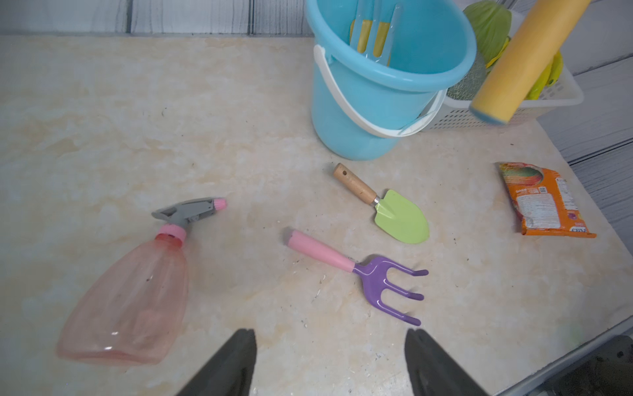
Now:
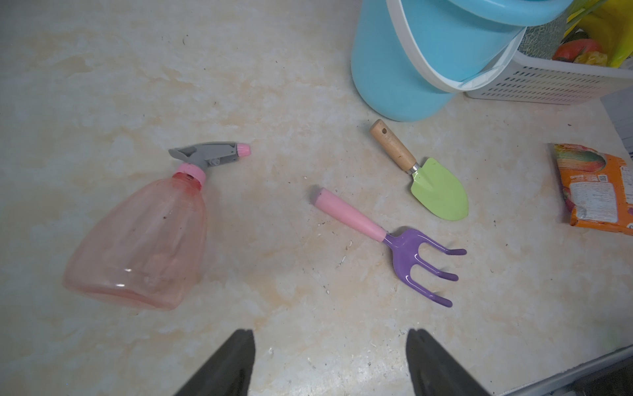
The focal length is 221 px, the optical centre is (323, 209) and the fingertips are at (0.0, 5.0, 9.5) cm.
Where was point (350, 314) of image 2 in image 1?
[328, 344]
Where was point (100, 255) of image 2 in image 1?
[89, 323]
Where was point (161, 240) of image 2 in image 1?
[144, 300]
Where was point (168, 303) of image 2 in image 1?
[154, 358]
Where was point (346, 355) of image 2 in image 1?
[327, 385]
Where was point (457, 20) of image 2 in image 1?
[382, 89]
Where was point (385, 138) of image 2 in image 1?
[346, 179]
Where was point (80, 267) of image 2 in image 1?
[72, 336]
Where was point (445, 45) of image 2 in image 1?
[378, 106]
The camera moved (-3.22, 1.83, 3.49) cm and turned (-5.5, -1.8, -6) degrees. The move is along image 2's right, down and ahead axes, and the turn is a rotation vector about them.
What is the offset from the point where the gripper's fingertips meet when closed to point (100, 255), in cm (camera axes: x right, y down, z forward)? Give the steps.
Same point in image 1: (89, 323)
Lens distortion: small, but non-square pixels can throw off triangulation
Estimated depth ≈ 16.5 cm
Right of the camera ≈ -16.7 cm
Down from the camera ≈ 3.2 cm
From the fingertips = (right, down, depth) − fingertips = (-16.7, 3.2, 16.5) − (0.0, 5.0, 9.5) = (-16.7, -1.8, 7.0) cm
Between the fingers? no
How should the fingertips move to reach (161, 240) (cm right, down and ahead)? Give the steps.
Same point in image 1: (144, 300)
Lens distortion: small, but non-square pixels can throw off triangulation
Estimated depth ≈ 18.6 cm
Right of the camera ≈ -13.7 cm
Down from the camera ≈ 2.4 cm
From the fingertips = (right, down, depth) − fingertips = (-13.7, 2.4, 18.6) − (0.0, 5.0, 9.5) = (-13.7, -2.6, 9.1) cm
Between the fingers? no
